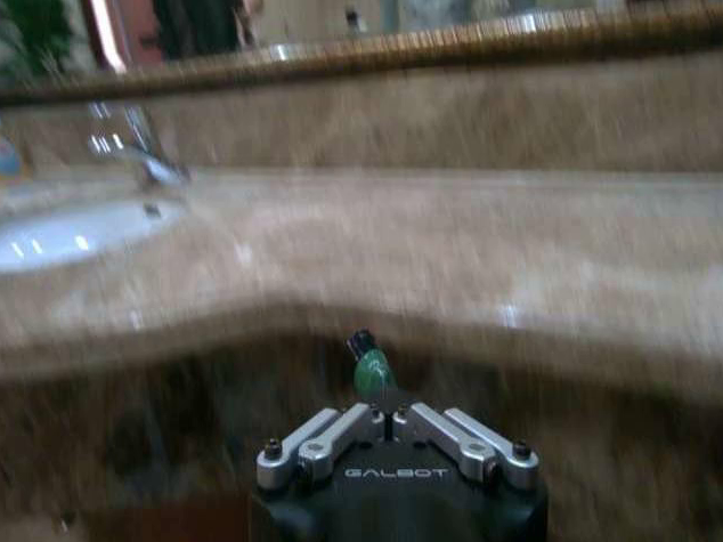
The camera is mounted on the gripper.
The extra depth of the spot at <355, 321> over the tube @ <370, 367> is 2 inches.
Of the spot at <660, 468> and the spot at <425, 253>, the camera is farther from the spot at <425, 253>.
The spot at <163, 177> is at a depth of 29 inches.
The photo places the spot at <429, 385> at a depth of 11 inches.
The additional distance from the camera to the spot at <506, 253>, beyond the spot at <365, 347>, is 4 inches.
